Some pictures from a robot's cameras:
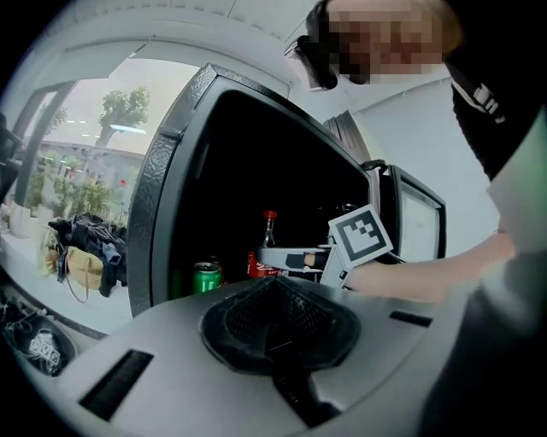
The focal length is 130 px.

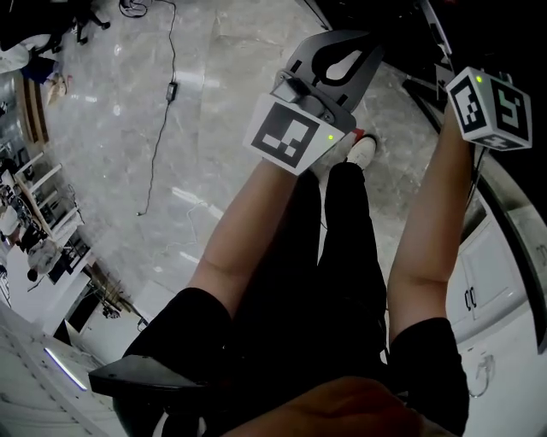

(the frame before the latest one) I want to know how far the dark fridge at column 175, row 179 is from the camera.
Around 79 mm.
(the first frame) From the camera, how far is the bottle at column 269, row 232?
Around 244 mm.
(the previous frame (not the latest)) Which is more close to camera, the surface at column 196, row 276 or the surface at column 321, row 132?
The surface at column 321, row 132.
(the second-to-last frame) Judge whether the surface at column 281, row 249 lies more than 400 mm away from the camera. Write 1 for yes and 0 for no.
0
